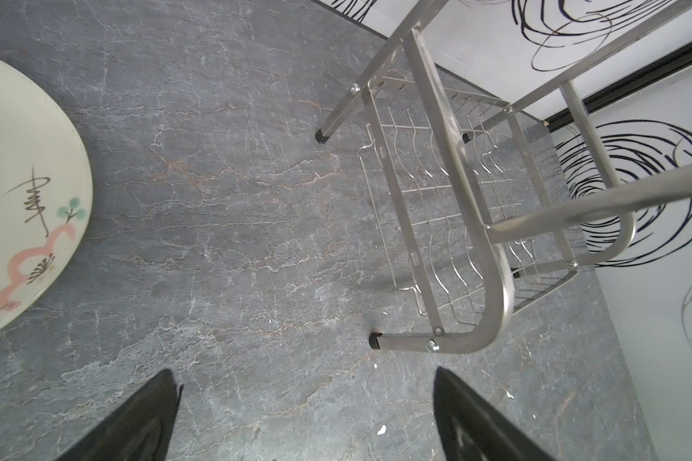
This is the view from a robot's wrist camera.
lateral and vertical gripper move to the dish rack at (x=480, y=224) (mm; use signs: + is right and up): (+113, +8)
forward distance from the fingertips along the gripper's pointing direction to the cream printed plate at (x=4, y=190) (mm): 115
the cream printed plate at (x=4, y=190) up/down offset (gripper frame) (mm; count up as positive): +24
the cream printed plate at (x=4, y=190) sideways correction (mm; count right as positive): -201
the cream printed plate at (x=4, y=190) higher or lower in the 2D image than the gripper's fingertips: higher
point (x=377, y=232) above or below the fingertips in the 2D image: above
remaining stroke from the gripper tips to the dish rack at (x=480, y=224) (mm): 96
